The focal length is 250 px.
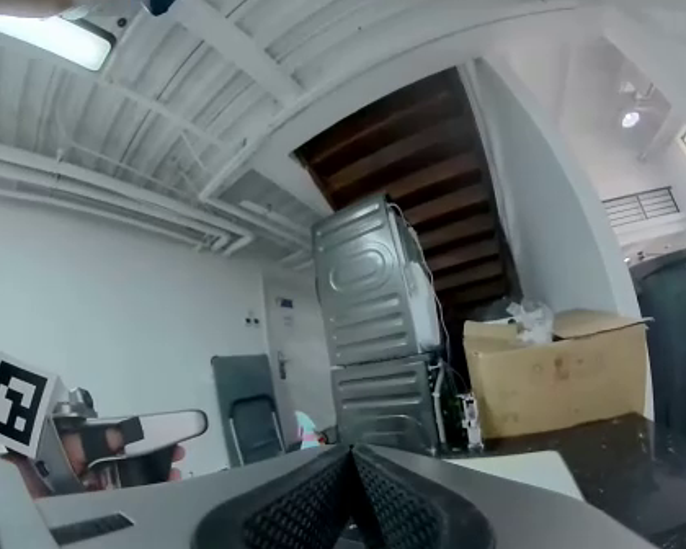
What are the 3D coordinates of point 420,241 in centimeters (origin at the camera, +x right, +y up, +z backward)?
(70.0, 31.7, -220.2)

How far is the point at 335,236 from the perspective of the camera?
1341mm

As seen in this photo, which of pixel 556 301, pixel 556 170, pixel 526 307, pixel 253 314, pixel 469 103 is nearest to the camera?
pixel 526 307

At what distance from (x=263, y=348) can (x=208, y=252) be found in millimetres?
1148

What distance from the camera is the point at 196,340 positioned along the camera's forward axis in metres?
1.951

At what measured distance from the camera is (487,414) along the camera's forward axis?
589 millimetres

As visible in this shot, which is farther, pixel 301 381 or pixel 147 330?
pixel 301 381

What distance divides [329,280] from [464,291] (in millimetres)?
1846

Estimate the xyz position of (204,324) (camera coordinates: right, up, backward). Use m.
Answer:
(-1.263, -0.418, -2.077)

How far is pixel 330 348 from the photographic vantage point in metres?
1.212

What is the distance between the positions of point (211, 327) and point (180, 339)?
0.318 m

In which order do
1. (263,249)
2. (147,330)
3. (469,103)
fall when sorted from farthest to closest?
(263,249)
(147,330)
(469,103)

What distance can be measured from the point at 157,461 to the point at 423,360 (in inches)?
38.55

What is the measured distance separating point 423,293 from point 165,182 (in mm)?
2204

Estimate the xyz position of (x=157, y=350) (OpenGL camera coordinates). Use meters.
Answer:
(-1.473, -0.539, -1.647)

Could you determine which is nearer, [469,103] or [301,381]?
[469,103]

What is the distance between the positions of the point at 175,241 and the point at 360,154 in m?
1.804

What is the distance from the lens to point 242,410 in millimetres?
1848

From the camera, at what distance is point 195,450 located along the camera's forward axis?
1480 mm

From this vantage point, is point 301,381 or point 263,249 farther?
point 263,249

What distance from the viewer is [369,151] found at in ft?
6.012

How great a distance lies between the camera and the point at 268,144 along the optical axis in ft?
5.250

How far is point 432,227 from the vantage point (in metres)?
2.148
